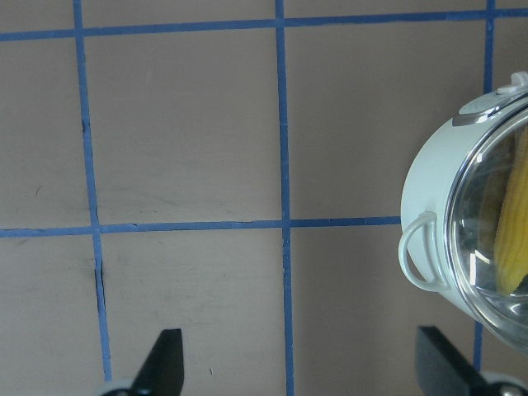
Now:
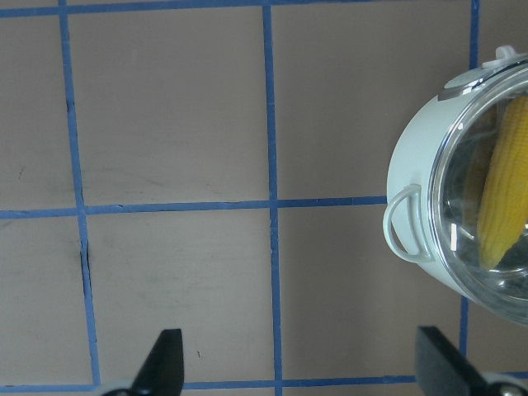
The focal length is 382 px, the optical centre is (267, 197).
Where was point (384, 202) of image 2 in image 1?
[397, 223]
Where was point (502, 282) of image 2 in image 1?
[516, 308]
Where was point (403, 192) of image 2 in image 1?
[419, 220]
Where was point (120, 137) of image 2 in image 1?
[135, 157]
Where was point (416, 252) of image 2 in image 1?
[431, 278]
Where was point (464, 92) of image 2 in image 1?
[480, 120]
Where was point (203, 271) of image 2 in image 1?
[216, 289]
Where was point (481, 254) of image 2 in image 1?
[498, 279]
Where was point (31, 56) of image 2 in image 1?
[48, 77]
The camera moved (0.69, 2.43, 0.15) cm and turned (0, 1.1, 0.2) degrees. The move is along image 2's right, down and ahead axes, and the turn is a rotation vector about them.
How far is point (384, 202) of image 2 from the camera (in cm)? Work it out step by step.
Same point in image 1: (397, 223)
Lens distortion: small
Corrected for the turn = (397, 223) rotated by (0, -1.1, -0.2) degrees = (389, 222)
Parallax in y = 222 - 202 = 20 px
Pixels from centre = 222 - 197 = 25 px
Depth = (focal length × move down - pixels from centre × move ahead) / parallax = (382 × 2.43 - 25 × 0.15) / 20 = (928.26 - 3.75) / 20 = 924.51 / 20 = 46.2 cm
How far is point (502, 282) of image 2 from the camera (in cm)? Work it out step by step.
Same point in image 1: (516, 308)
Lens distortion: small
Corrected for the turn = (516, 308) rotated by (0, -1.1, -0.2) degrees = (506, 306)
Parallax in y = 306 - 282 = 24 px
Pixels from centre = 306 - 197 = 109 px
Depth = (focal length × move down - pixels from centre × move ahead) / parallax = (382 × 2.43 - 109 × 0.15) / 24 = (928.26 - 16.35) / 24 = 911.91 / 24 = 38.0 cm
